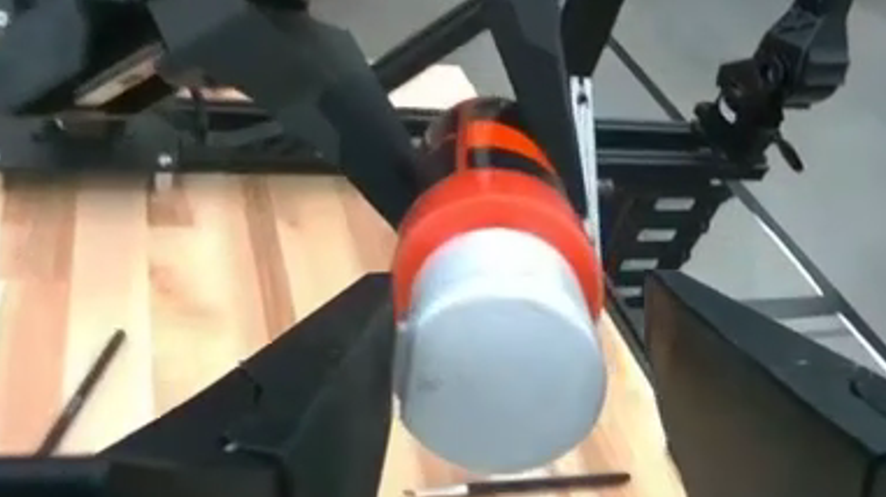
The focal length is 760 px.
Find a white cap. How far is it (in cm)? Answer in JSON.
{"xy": [501, 372], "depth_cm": 9.7}
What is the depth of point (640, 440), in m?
0.48
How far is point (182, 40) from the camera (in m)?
0.15
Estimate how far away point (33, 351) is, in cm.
40.9
